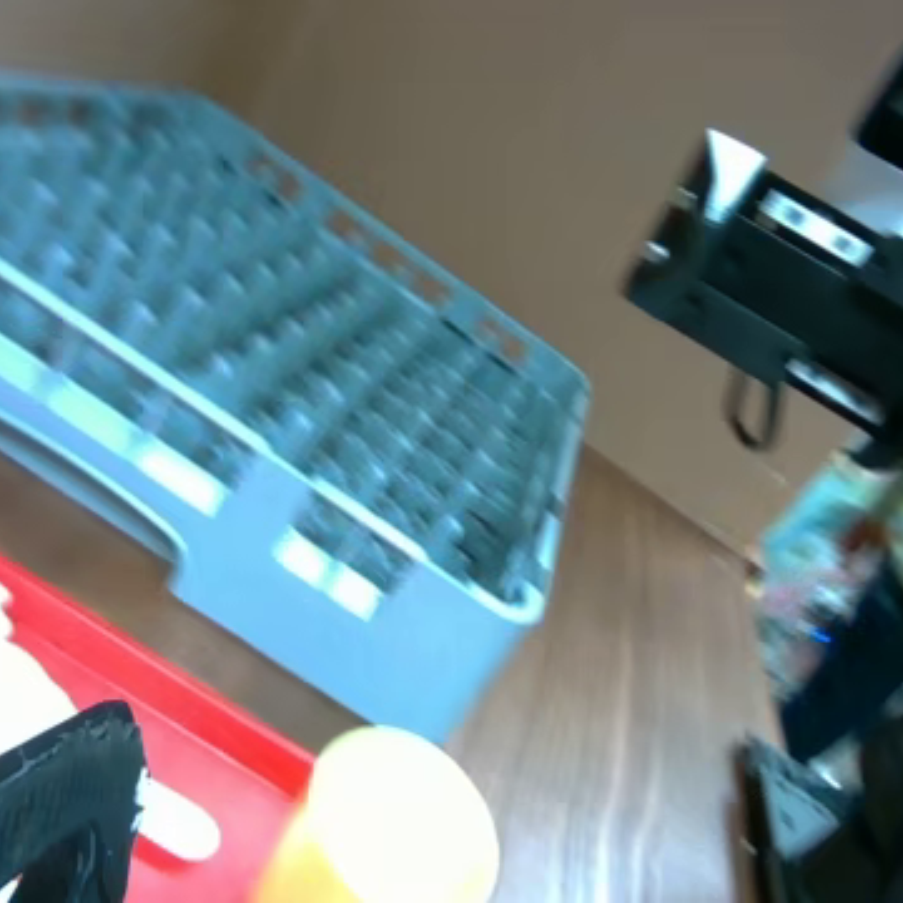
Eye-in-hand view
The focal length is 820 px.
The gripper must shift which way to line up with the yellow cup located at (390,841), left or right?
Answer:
left
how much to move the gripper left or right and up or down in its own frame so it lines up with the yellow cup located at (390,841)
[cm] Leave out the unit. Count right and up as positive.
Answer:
-5.4, -17.7
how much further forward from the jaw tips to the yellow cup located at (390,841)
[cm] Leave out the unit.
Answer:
12.6
